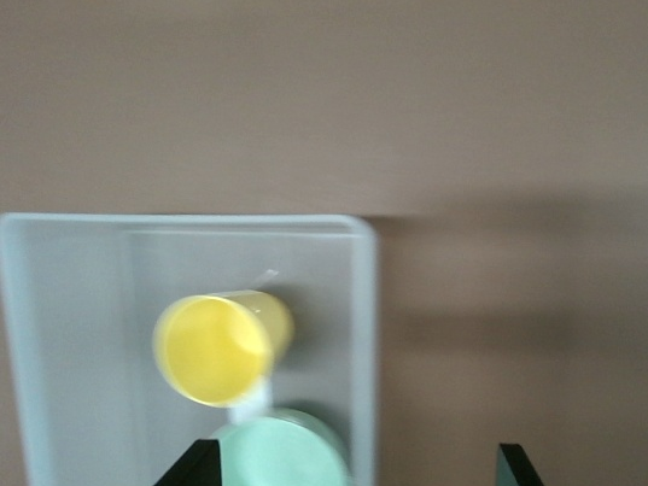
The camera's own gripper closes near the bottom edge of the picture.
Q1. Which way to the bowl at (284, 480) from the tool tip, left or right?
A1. Going by the photo, left.

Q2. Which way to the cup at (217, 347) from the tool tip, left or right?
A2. Going by the photo, left.

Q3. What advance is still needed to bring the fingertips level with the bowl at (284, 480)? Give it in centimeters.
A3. 23 cm in the pointing direction.

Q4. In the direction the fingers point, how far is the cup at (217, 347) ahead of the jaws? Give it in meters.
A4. Roughly 0.18 m.

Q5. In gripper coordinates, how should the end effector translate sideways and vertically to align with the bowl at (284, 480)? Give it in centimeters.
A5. Shift 8 cm to the left and 12 cm down.

